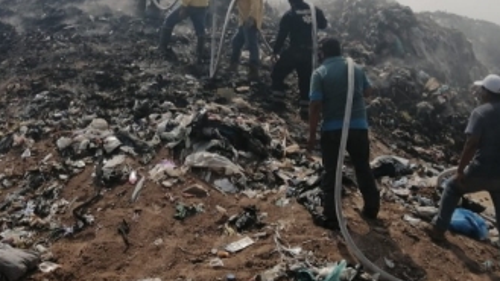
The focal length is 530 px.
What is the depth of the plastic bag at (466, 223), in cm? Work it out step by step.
Edges: (451, 218), (489, 229)
Actual span ≈ 33.7 cm
Span in pixels = √((489 - 451)² + (229 - 218)²) = 40 px
Depth = focal length × actual span / span in pixels = 530 × 33.7 / 40 = 446.5 cm
